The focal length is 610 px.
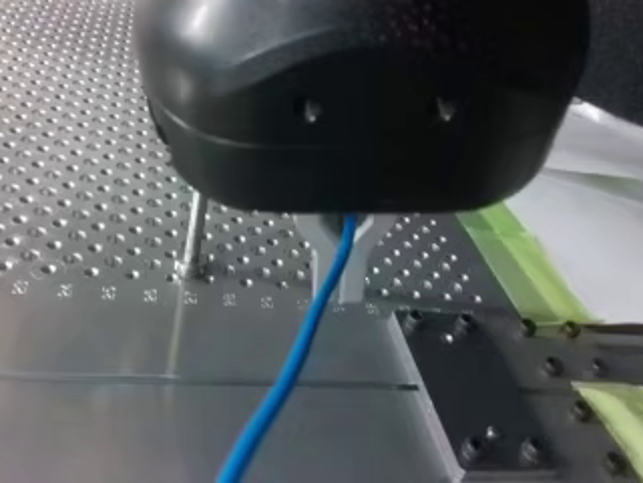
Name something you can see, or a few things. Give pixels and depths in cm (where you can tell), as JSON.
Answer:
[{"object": "thin upright post", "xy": [195, 236], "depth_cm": 31.1}, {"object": "blue cable", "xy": [292, 371]}]

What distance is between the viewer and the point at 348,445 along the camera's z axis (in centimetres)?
25.7

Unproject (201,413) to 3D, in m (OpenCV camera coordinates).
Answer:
(-0.050, 0.072, 0.251)

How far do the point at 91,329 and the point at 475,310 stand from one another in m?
0.212

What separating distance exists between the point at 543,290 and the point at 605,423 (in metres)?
0.106

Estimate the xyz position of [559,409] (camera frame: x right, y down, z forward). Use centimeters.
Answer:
(11.8, 8.3, 30.8)

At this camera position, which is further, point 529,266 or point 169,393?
point 529,266

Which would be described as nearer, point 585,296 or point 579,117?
point 585,296

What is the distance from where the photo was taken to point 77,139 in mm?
410

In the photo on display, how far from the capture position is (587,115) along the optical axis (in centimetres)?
82.1

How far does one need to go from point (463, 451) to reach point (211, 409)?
10.9 centimetres

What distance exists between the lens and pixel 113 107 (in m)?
0.456

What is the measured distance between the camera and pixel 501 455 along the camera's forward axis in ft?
0.884

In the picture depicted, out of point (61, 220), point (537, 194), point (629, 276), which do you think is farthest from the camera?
point (537, 194)

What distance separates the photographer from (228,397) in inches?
10.31

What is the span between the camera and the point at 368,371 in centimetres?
29.7

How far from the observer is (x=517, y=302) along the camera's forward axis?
0.377m
